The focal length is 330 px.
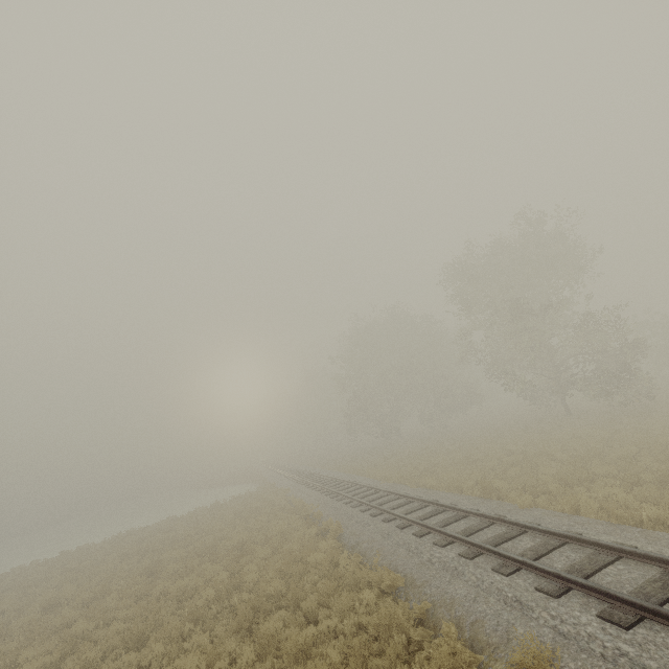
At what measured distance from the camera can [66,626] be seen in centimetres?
1212

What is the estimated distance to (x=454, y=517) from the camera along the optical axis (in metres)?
11.4

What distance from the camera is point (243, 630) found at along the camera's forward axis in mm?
8758

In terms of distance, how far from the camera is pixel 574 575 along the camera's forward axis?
22.0 feet

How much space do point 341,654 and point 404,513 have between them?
7.24m

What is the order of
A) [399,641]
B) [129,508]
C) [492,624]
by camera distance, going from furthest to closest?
1. [129,508]
2. [399,641]
3. [492,624]

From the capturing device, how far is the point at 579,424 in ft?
78.0

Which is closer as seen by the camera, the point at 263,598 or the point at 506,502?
the point at 263,598

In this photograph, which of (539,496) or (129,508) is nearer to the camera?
(539,496)

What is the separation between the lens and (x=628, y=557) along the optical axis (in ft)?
22.3

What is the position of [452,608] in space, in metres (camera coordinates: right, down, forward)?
(2.51, 5.85, 7.13)

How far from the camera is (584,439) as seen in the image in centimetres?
1945

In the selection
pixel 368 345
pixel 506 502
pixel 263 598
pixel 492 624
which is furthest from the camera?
pixel 368 345

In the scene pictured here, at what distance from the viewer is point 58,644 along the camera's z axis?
11211 mm

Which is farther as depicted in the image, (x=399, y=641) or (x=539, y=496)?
(x=539, y=496)

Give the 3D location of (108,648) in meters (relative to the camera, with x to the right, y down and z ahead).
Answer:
(-6.71, 9.31, 9.91)

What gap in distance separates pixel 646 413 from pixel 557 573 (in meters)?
21.5

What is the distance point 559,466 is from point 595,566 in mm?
9711
